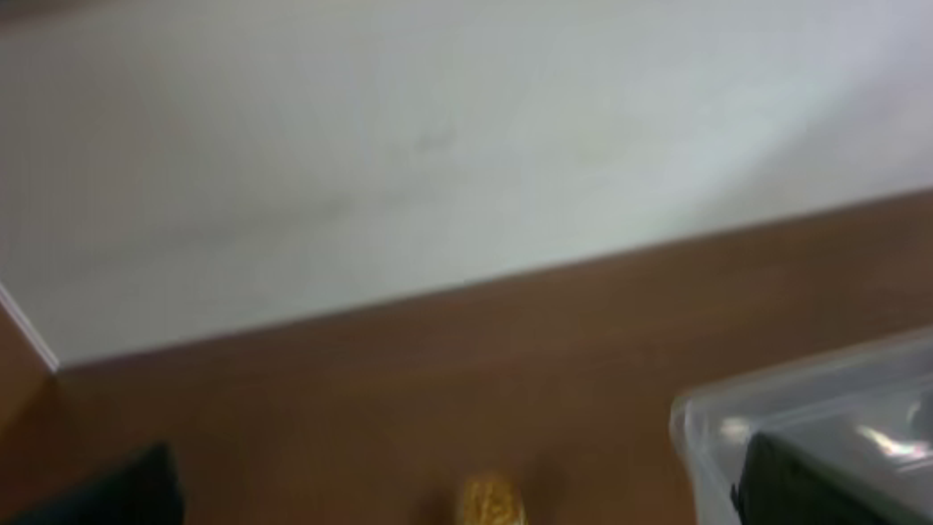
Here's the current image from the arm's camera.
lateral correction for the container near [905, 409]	Right
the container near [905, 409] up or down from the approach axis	Down
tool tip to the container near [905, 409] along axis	7.9 inches
